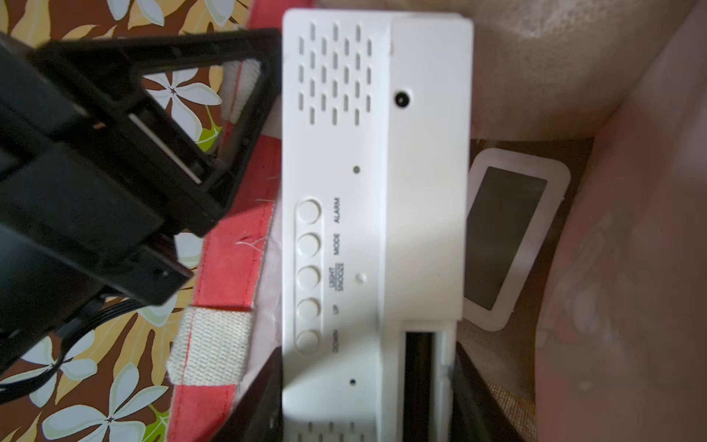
- estimated depth of the surface at column 131, row 48: 7.8 cm.
- farther from lens, the surface at column 390, row 218 or the small dark-screened clock at column 505, row 237: The small dark-screened clock at column 505, row 237.
- far object the surface at column 294, row 389 vs the surface at column 246, row 161: The surface at column 246, row 161.
- sensor-to-surface at column 364, row 162 distance: 7.6 cm.
- estimated depth of the surface at column 307, row 411: 7.8 cm.
